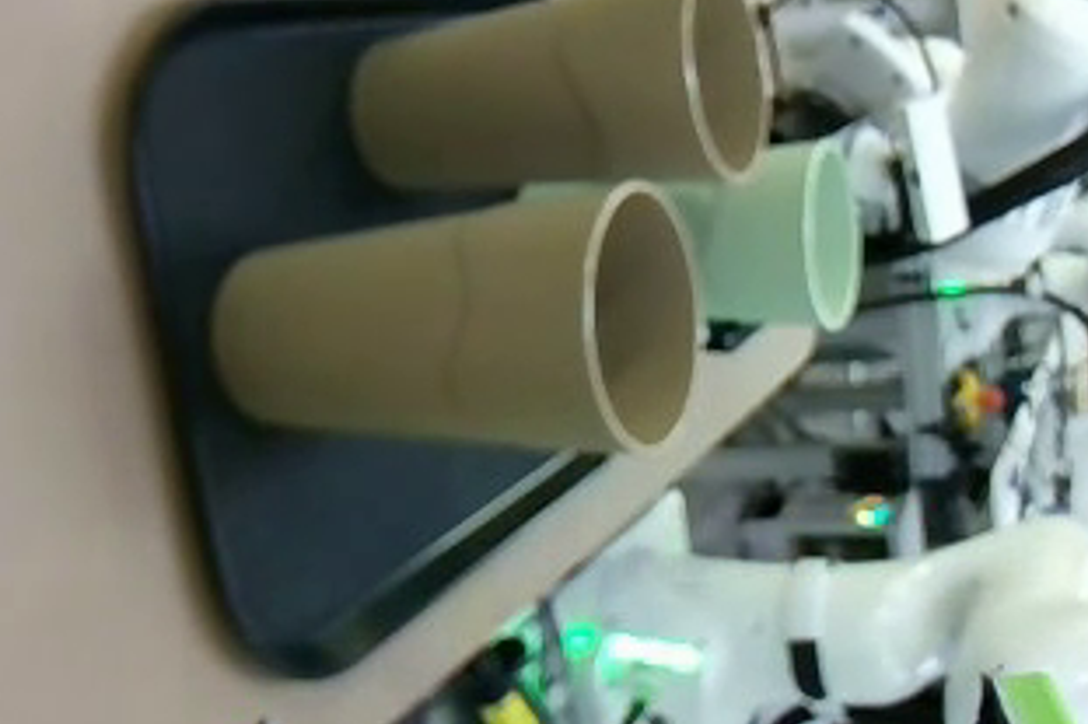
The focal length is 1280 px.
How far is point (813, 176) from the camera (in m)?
0.569
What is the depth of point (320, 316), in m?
0.418
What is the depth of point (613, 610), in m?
0.989
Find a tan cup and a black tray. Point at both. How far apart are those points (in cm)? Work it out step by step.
Tan cup: pixel (512, 323), depth ≈ 37.5 cm
Black tray: pixel (330, 533), depth ≈ 50.1 cm
Offset across the image ≈ 11.9 cm
Depth offset = 50.1 - 37.5 = 12.6 cm
Distance = sqrt(offset across the image^2 + depth offset^2) = sqrt(11.9^2 + 12.6^2) = 17.3 cm
